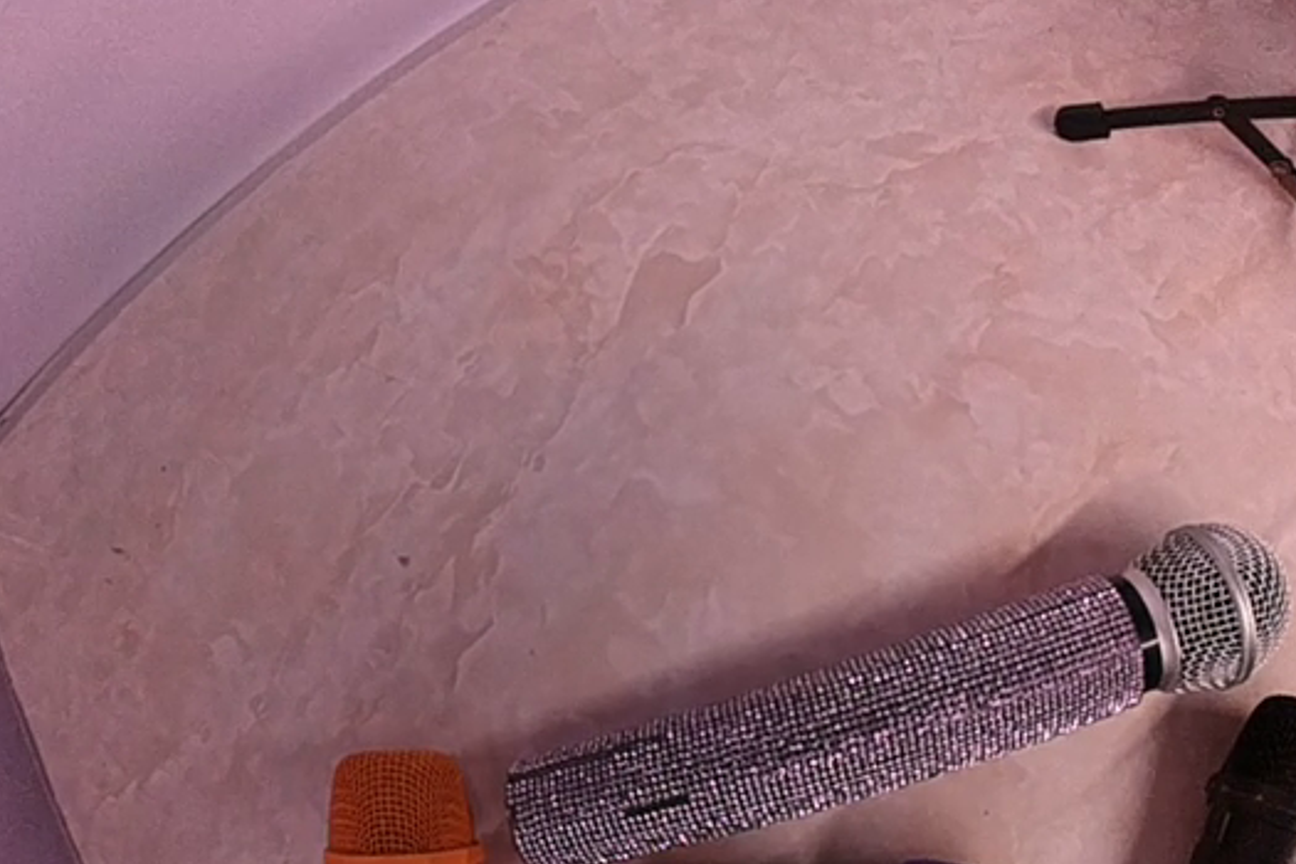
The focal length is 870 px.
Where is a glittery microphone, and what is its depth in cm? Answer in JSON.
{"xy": [1030, 672], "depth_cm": 22.3}
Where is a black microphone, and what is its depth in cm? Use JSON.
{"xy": [1282, 796], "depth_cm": 20.3}
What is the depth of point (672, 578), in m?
0.281
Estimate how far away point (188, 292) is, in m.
0.334
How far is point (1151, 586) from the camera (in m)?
0.226
